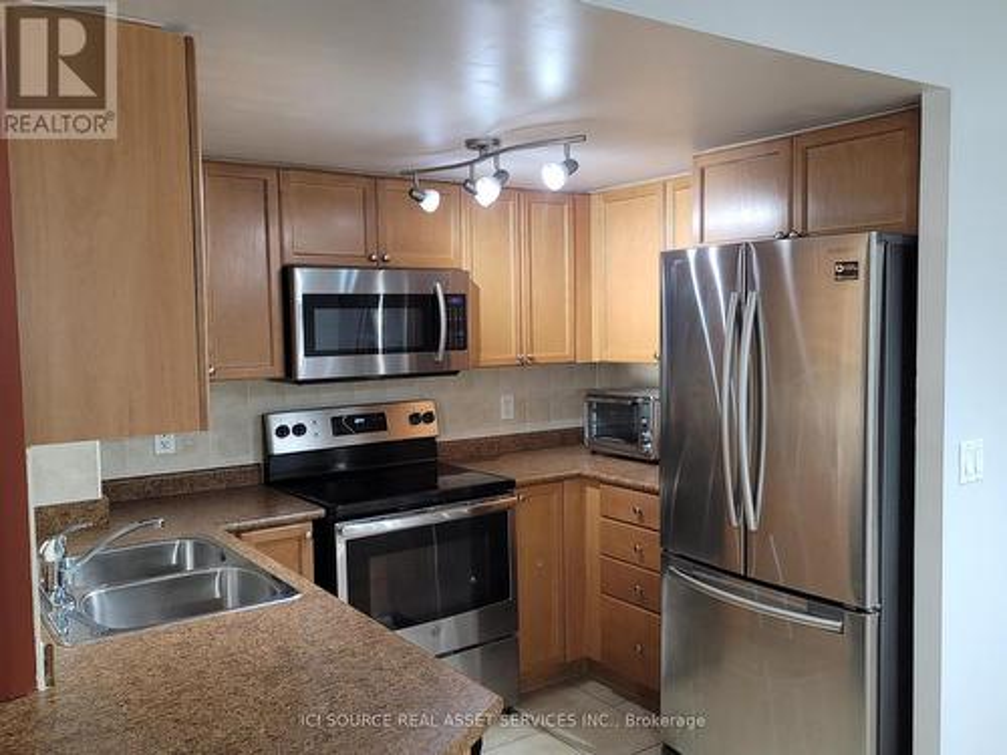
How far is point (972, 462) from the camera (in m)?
2.32
